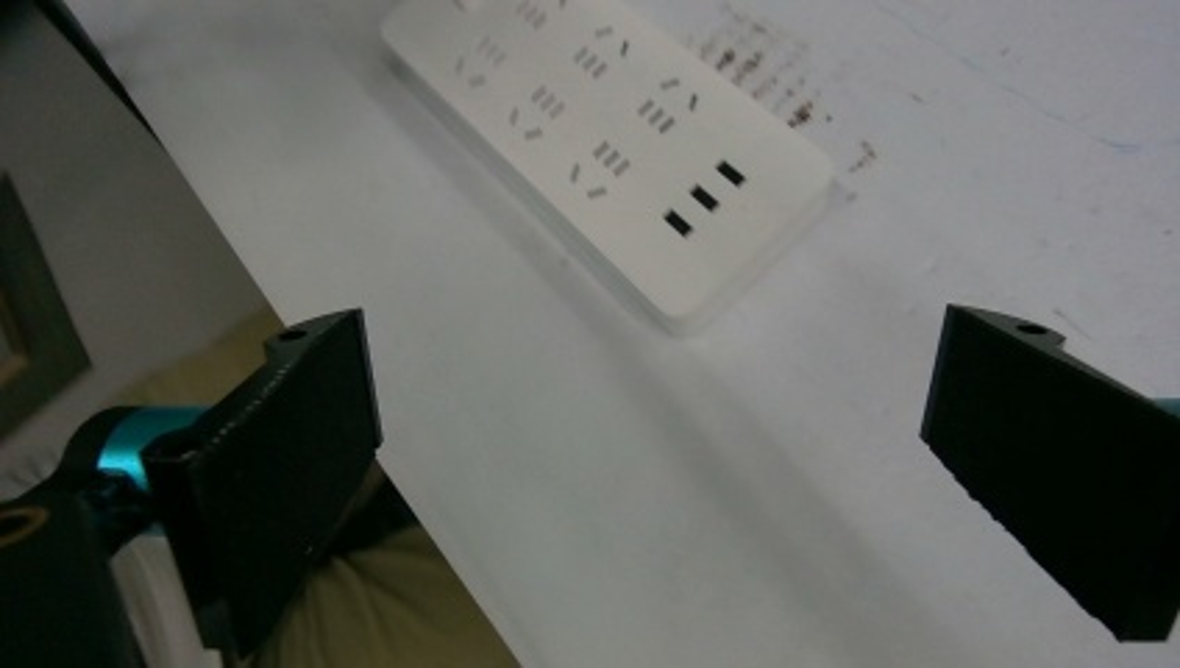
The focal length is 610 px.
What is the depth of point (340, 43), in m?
0.337
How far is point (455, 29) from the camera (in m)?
0.282
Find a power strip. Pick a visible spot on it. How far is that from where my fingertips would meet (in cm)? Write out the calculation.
Where the fingertips would meet: at (637, 368), depth: about 11.2 cm
Power strip: at (666, 168), depth: about 23.8 cm
Forward = object depth - fingertip depth = 23.8 - 11.2 = 12.6 cm
Right of the fingertips: about 2.2 cm
Down from the fingertips: about -7.1 cm
Straight-line distance = sqrt(forward^2 + right^2 + down^2) = sqrt(12.6^2 + 2.2^2 + (-7.1)^2) = 14.6 cm
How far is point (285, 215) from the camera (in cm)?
31.5
